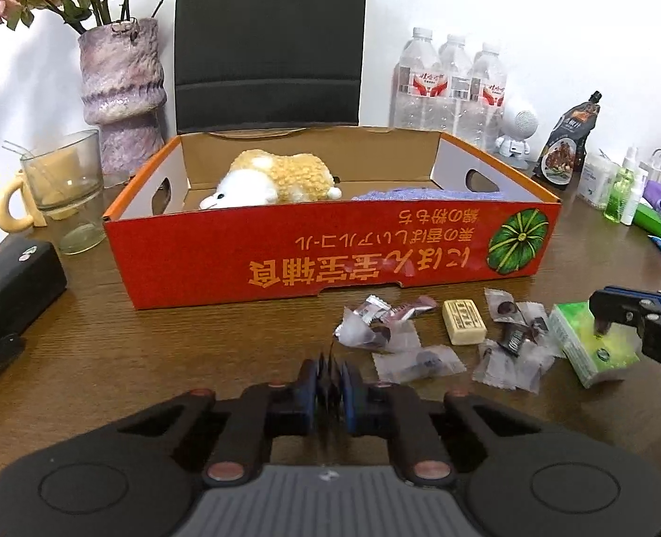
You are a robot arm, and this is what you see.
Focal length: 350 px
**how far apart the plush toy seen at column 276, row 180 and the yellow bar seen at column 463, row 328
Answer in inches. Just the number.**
8.2

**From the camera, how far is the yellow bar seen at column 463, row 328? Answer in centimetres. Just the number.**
20.4

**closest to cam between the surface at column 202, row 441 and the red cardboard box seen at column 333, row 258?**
surface at column 202, row 441

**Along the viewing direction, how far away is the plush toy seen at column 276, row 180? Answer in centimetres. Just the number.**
31.6

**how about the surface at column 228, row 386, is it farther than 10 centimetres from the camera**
yes

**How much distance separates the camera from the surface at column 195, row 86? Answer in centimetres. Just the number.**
40.4

